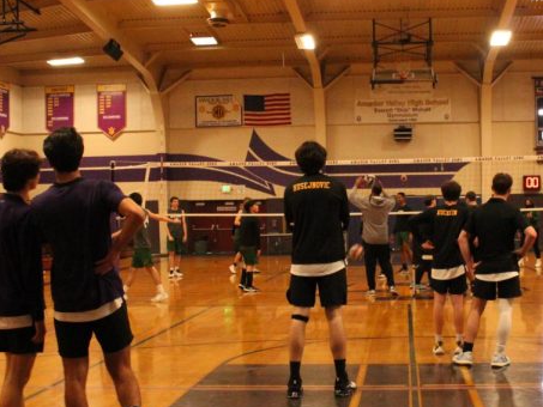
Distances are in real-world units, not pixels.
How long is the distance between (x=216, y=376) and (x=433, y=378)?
185 centimetres

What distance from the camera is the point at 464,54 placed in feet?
71.8

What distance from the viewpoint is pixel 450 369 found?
220 inches

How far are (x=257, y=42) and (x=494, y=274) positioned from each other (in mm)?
16396

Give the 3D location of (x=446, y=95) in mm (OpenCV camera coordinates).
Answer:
(6012, -3721, 22335)

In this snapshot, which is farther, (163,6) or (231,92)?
(231,92)

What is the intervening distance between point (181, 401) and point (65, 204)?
6.99 feet

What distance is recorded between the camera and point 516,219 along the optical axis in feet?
18.2

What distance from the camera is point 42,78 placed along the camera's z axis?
24717 mm

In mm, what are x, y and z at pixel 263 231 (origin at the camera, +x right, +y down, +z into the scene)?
(-246, 965, 22635)

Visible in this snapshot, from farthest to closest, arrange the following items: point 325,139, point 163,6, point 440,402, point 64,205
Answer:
point 325,139
point 163,6
point 440,402
point 64,205

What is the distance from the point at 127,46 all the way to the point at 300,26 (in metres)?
5.68

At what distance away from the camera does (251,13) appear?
1863cm

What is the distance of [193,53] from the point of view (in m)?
22.4

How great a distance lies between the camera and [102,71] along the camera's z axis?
2429 centimetres

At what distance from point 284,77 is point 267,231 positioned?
17.8 feet

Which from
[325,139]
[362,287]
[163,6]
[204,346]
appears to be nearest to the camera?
[204,346]

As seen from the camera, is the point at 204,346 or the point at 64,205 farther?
the point at 204,346

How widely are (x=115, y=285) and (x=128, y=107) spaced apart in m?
21.4

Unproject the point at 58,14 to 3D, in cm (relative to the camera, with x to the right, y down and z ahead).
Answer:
(-569, -509, 1888)

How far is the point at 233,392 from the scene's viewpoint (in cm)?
514

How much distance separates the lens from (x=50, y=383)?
572cm
